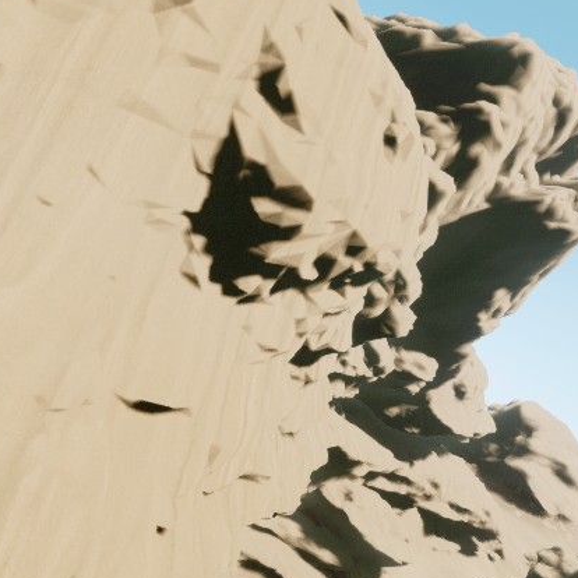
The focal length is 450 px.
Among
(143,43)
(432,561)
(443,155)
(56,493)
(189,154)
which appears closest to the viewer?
(56,493)

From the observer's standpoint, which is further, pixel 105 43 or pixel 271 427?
pixel 271 427

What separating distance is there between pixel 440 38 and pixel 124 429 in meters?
35.1

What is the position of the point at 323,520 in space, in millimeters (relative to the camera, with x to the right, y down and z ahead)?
(3153, 20978, 38241)

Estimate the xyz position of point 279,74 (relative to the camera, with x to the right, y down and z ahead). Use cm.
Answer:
(-15, -616, 1398)

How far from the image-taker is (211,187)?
13402mm

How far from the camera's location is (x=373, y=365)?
3690cm

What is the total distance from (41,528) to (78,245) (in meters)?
5.84

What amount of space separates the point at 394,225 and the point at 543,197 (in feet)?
87.9

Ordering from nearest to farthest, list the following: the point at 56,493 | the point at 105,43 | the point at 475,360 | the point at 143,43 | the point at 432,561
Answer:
the point at 56,493 < the point at 105,43 < the point at 143,43 < the point at 432,561 < the point at 475,360

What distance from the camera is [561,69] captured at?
1494 inches

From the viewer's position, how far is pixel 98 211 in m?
10.6

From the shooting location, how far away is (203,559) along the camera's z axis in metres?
10.2

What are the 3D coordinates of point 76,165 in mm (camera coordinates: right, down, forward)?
(-4351, -2493, 10253)

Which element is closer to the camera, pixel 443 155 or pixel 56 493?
pixel 56 493

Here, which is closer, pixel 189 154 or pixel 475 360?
pixel 189 154

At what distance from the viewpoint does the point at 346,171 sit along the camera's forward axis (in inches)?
594

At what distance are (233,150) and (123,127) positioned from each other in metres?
3.29

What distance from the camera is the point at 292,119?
14.4 metres

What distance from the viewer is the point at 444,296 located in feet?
140

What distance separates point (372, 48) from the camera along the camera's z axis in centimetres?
1710

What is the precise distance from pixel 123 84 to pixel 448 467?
60.5 meters

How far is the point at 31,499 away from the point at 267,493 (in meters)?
10.1
